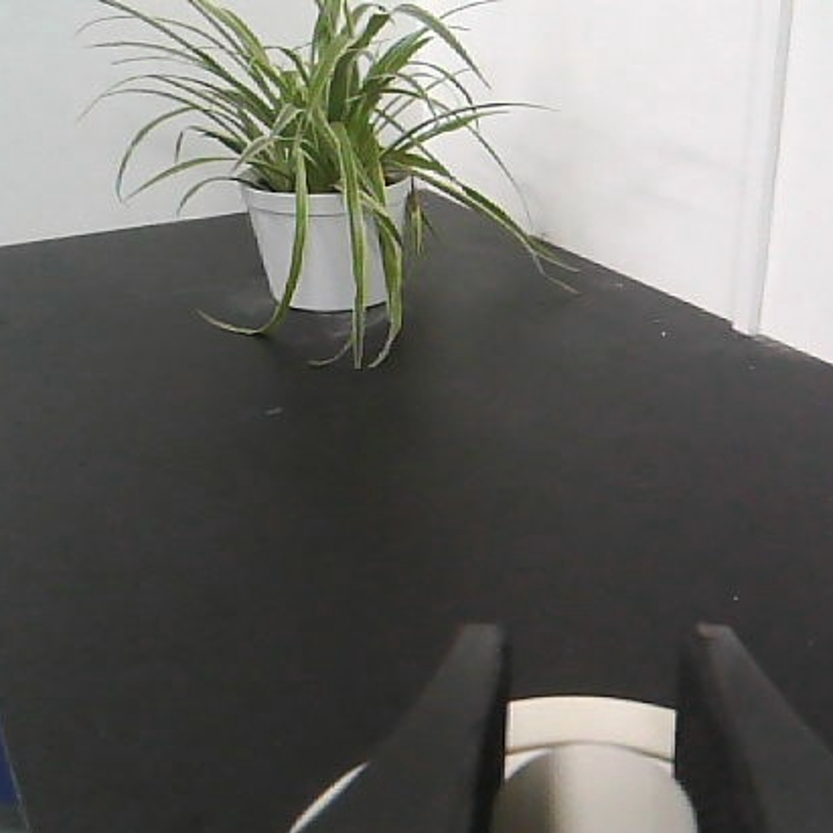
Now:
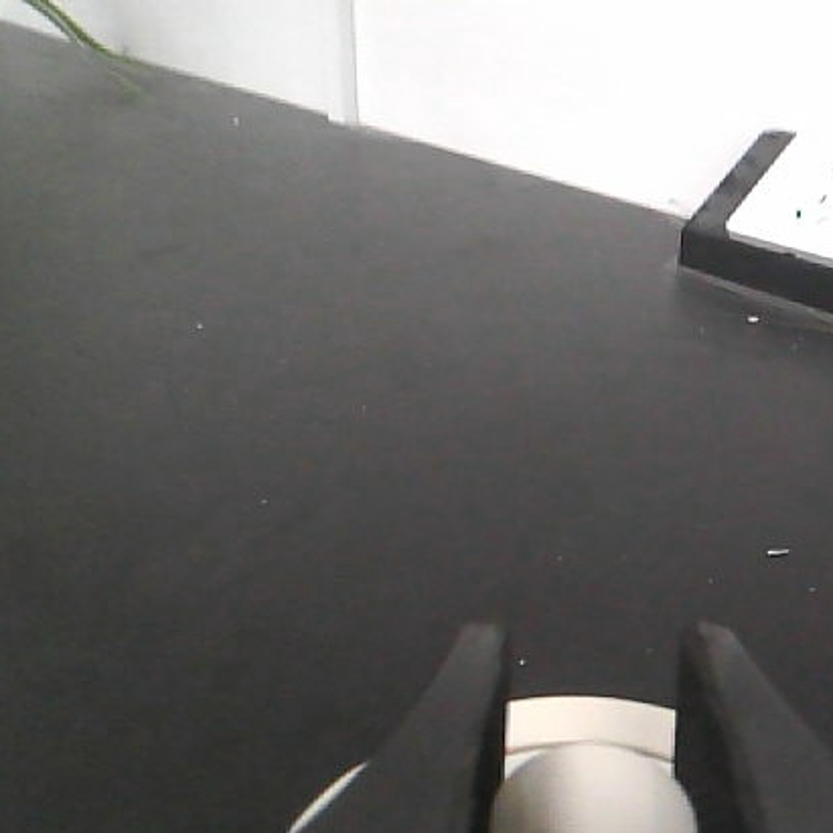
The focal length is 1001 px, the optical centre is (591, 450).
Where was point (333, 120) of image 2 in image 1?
[738, 330]
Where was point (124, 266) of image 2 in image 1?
[653, 520]
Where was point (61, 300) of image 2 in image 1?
[627, 559]
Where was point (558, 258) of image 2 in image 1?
out of view
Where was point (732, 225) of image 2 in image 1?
out of view
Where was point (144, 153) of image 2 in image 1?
[610, 374]
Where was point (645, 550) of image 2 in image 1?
out of view
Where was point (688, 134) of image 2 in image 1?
out of view
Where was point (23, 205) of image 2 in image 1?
[552, 442]
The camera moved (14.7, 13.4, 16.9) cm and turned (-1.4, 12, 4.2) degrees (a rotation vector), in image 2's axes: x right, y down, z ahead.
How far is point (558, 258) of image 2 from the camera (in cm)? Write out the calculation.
Same point in image 1: out of view, so can't triangulate
Depth ≈ 59.6 cm
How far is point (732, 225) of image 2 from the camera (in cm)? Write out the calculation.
Same point in image 1: out of view, so can't triangulate
Depth ≈ 56.6 cm
